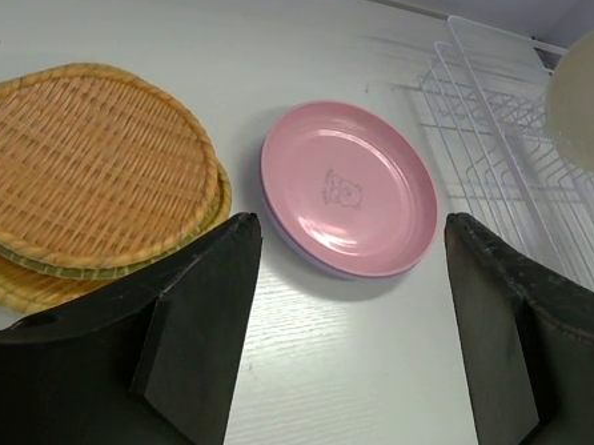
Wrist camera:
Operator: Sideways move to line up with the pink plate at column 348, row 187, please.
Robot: Left: 1.8cm.
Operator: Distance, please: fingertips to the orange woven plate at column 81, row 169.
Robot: 32.1cm.
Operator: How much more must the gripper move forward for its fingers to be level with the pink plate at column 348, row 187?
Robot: 24.7cm.
